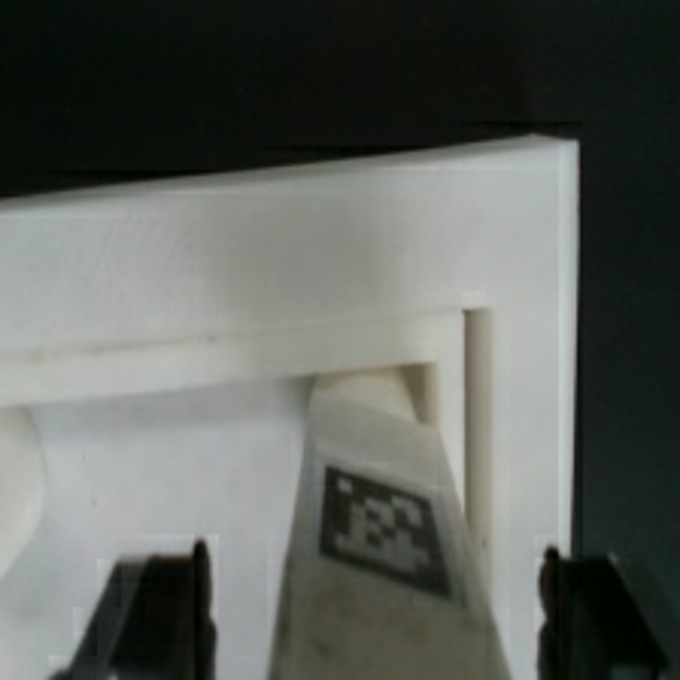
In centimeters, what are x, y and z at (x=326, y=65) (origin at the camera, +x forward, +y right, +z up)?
(13.1, -0.5, 4.1)

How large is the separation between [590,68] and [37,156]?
0.504 feet

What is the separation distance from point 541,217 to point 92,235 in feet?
0.342

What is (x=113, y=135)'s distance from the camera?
5.29 inches

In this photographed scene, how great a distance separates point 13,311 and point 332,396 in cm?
7.8

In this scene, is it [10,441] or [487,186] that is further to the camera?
[10,441]

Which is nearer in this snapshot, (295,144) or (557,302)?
(557,302)

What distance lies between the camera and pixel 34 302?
0.115 metres

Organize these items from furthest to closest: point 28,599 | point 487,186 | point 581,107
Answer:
point 28,599, point 581,107, point 487,186

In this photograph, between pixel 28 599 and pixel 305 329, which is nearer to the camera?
pixel 305 329

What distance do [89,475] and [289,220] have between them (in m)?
0.085

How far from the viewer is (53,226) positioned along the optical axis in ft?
0.369

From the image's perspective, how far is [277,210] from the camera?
11.1 cm

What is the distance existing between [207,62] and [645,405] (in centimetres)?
13.9

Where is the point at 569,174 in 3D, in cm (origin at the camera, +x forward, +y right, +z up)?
(11.1, 5.1, 2.1)

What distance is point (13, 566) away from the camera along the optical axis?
0.503ft

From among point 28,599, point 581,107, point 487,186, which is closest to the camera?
point 487,186

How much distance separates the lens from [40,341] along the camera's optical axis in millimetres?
117

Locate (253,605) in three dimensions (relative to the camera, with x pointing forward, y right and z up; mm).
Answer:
(153, -29, -49)

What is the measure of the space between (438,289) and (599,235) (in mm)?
56

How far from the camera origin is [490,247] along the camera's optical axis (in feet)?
0.367

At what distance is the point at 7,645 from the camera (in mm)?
157

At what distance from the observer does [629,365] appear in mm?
143
